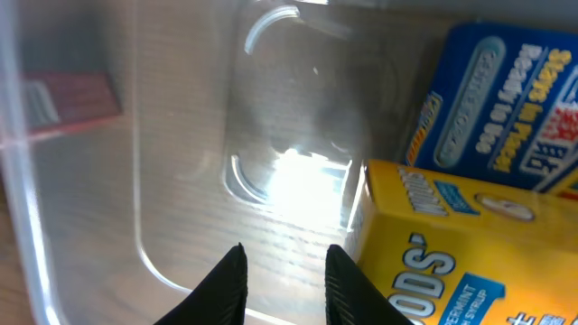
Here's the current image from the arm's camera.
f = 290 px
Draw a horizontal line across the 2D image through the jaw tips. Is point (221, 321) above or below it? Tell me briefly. Point (221, 321) appears below the jaw tips in the 2D image.
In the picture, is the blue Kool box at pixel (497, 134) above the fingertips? Yes.
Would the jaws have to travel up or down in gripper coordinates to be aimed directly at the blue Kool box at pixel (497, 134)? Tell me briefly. It's up.
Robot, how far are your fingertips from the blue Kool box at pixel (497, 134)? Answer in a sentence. The gap between the jaw tips and the blue Kool box at pixel (497, 134) is about 86 mm.
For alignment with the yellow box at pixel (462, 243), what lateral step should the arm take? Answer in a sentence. Taken left-right from the claw, the yellow box at pixel (462, 243) is located 47 mm to the right.
